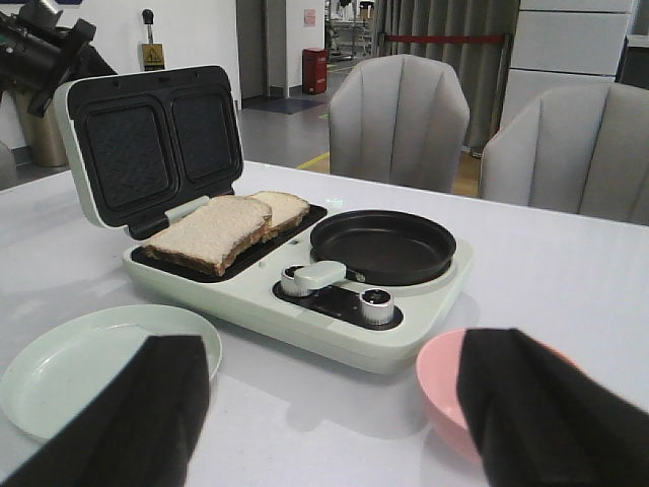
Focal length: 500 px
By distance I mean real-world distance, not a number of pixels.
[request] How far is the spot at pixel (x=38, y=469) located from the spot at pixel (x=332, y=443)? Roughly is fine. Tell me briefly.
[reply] Around 36 centimeters, point to point.
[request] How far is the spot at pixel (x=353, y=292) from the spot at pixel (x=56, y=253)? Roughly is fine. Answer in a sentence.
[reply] My estimate is 45 centimeters.
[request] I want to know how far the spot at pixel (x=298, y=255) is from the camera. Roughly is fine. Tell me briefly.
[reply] Close to 56 centimeters.
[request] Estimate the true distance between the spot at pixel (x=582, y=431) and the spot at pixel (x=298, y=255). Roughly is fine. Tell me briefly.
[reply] Close to 50 centimeters.
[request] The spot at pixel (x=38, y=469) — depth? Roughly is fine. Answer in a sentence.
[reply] It's about 6 centimeters away.
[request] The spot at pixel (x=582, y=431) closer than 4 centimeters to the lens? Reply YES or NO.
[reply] NO
